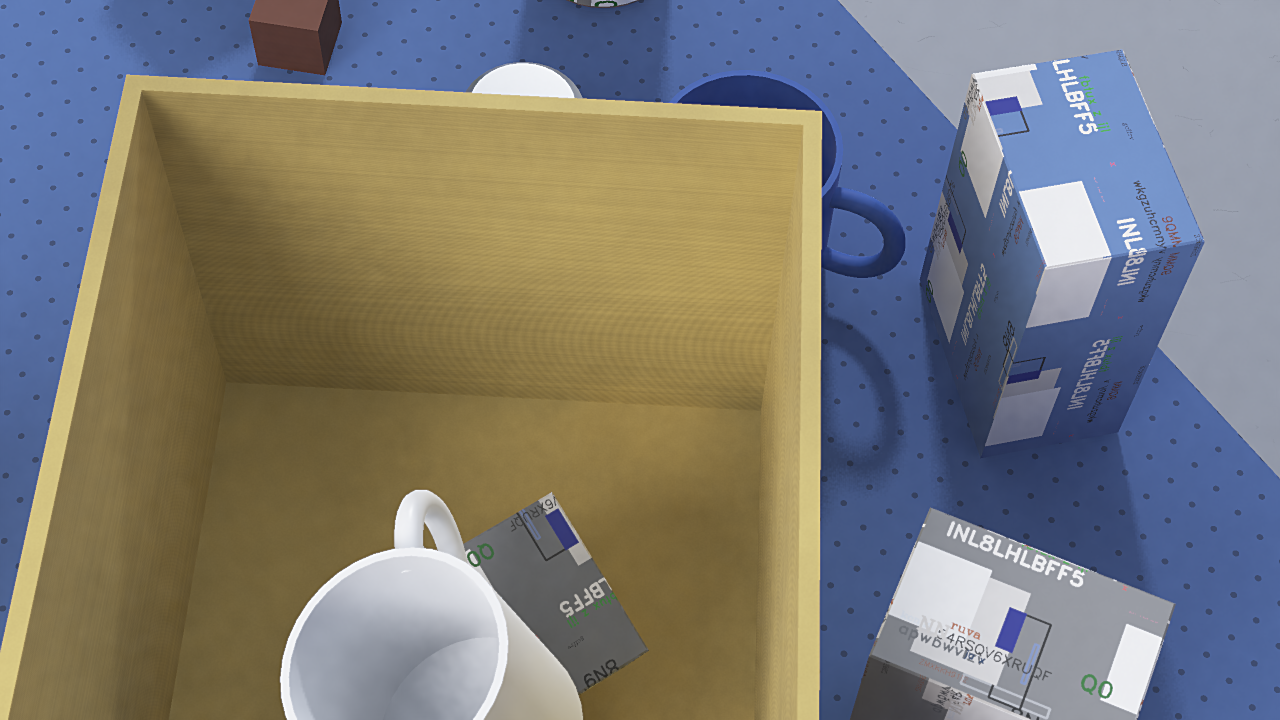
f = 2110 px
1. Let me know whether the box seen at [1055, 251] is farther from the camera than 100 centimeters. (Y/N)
N
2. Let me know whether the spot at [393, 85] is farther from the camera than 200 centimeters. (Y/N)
N
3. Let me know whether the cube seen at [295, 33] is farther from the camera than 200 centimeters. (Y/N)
N
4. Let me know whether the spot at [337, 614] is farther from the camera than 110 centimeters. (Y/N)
N
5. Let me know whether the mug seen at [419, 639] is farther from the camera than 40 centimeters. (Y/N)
Y
